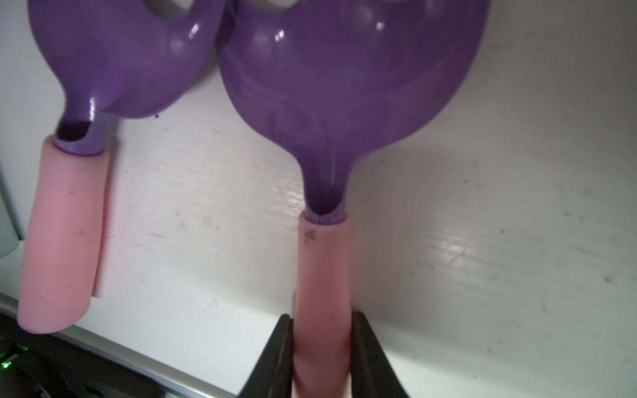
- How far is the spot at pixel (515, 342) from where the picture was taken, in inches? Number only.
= 3.2
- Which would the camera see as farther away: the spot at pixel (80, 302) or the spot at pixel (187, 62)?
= spot at pixel (80, 302)
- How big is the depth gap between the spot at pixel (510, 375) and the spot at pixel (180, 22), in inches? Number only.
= 1.0
